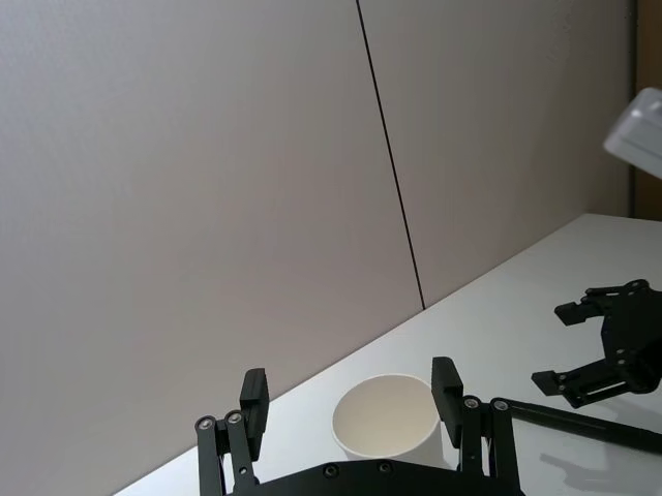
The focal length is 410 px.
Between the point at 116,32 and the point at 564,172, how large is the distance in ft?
2.380

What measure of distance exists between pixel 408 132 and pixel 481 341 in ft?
0.983

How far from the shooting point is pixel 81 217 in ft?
1.303

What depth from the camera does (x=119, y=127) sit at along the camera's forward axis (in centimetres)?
40.0

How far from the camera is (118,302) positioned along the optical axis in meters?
0.428

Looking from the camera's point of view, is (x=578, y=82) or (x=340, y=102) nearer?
(x=340, y=102)

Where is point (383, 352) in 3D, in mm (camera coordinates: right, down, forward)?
(70, 153, 564)

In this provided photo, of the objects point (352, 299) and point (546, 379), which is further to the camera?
point (352, 299)

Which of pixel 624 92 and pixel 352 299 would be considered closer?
pixel 352 299

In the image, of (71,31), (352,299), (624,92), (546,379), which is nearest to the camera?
(546,379)

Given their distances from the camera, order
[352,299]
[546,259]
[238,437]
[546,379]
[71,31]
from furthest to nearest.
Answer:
[546,259]
[352,299]
[71,31]
[546,379]
[238,437]

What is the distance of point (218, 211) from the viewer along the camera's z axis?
463mm

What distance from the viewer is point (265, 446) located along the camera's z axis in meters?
0.461

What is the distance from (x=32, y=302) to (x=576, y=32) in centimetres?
85.5

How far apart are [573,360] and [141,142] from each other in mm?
534

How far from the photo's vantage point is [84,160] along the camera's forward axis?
1.280 ft

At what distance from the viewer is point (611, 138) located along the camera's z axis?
21.1 centimetres

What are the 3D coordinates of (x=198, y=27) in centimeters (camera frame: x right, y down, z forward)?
(-13.9, -22.2, 41.8)

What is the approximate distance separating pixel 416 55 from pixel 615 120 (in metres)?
0.486

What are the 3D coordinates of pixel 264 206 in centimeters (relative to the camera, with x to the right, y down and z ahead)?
(-8.2, -4.3, 48.8)

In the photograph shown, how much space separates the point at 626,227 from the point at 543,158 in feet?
0.678

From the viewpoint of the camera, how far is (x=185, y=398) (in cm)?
48.2

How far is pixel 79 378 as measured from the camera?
0.421 metres
